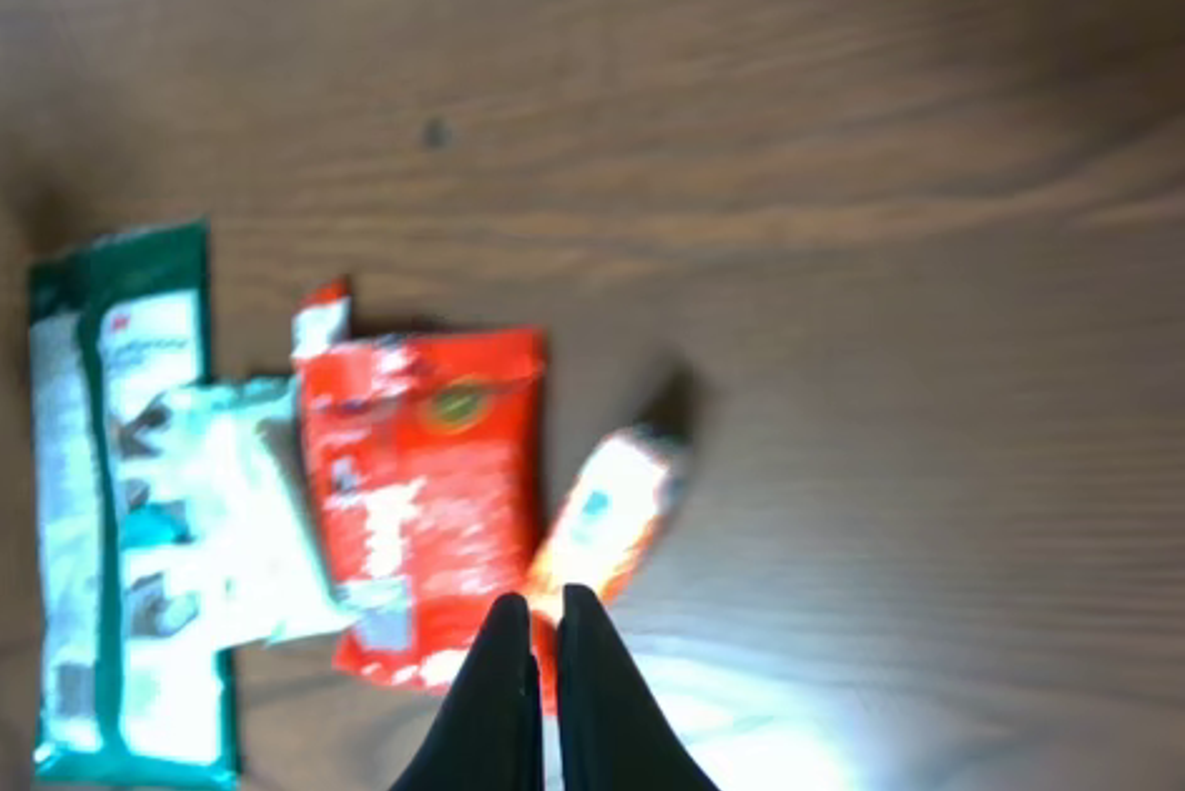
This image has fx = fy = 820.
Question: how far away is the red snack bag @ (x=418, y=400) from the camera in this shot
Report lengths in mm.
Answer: Approximately 359 mm.

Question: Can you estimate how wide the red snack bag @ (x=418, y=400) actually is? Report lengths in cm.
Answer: Maybe 9.8 cm.

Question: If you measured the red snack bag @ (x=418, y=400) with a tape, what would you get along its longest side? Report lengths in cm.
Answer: Best guess, 15.0 cm.

